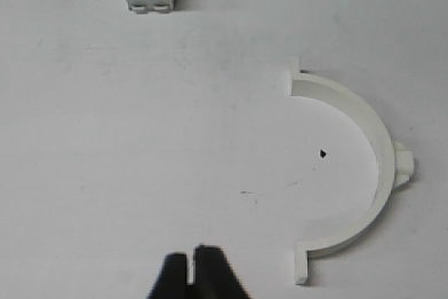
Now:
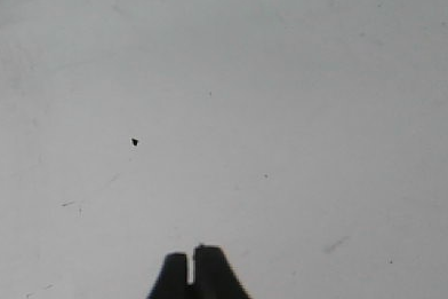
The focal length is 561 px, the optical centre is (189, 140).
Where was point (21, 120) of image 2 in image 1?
[221, 102]
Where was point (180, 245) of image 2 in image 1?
[342, 268]
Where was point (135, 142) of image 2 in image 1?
[323, 154]
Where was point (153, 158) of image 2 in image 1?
[337, 176]
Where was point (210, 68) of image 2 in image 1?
[417, 103]
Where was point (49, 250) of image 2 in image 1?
[219, 229]
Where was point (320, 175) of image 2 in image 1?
out of view
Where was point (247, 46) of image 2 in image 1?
out of view
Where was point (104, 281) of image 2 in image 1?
[262, 275]
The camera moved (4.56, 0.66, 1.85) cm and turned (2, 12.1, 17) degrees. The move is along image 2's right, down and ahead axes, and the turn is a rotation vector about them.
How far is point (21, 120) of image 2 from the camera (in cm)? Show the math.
Same point in image 1: (221, 102)
Lens distortion: small
Corrected for the turn = (221, 102) rotated by (-2, -12.1, -17) degrees = (94, 131)
Parallax in x = 94 - 21 = 73 px
Pixels from centre = 94 - 189 = -95 px
Depth = (focal length * move right - pixels from centre * move ahead) / parallax = (561 * 4.56 - (-95) * 1.85) / 73 = (2558.16 - (-175.75)) / 73 = 2733.91 / 73 = 37.5 cm
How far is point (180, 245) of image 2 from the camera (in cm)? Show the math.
Same point in image 1: (342, 268)
Lens distortion: small
Corrected for the turn = (342, 268) rotated by (-2, -12.1, -17) degrees = (254, 251)
Parallax in x = 254 - 180 = 74 px
Pixels from centre = 254 - 189 = 65 px
Depth = (focal length * move right - pixels from centre * move ahead) / parallax = (561 * 4.56 - 65 * 1.85) / 74 = (2558.16 - 120.25) / 74 = 2437.91 / 74 = 32.9 cm
